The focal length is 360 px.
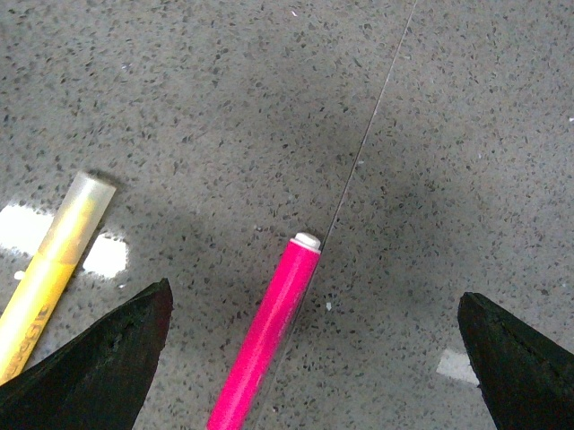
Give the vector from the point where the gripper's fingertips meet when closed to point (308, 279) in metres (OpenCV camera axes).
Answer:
(0.001, 0.004, 0.057)

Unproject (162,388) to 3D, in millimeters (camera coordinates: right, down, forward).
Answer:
(-53, 73, 152)

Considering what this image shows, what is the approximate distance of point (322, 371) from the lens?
0.17m

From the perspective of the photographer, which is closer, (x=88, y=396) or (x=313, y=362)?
(x=88, y=396)

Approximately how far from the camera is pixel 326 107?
16.7 cm

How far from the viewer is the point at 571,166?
204 mm

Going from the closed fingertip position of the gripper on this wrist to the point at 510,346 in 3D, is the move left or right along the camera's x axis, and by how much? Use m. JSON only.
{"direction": "right", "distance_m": 0.043}

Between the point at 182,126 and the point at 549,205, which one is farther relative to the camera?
the point at 549,205

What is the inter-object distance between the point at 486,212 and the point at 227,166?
139 mm

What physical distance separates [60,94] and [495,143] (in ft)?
0.69

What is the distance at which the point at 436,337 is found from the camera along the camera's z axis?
0.19 metres

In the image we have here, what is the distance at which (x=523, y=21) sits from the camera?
19.4cm

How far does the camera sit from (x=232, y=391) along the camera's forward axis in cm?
15.4

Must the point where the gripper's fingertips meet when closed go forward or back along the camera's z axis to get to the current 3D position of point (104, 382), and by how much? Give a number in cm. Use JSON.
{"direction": "back", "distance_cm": 3.1}

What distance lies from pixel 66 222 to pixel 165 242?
3.7 cm

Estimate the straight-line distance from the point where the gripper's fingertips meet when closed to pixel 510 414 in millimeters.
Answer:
52

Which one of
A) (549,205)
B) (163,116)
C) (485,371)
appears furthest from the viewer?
(549,205)

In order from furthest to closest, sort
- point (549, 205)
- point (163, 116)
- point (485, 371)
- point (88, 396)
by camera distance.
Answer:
point (549, 205)
point (163, 116)
point (485, 371)
point (88, 396)

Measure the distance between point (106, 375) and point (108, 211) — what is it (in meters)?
0.09

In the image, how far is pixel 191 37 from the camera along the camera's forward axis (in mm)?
152

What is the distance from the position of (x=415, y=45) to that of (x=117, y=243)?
0.17 meters

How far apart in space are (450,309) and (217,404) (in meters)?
0.13

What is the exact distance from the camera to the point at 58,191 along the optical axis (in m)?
0.14

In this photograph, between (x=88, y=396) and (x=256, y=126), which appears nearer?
(x=88, y=396)

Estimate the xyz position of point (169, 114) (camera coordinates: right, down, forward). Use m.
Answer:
(-0.049, -0.044, 0.150)

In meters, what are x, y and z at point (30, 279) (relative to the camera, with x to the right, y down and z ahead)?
(-0.095, 0.022, 0.130)

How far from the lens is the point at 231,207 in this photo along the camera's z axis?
0.16m
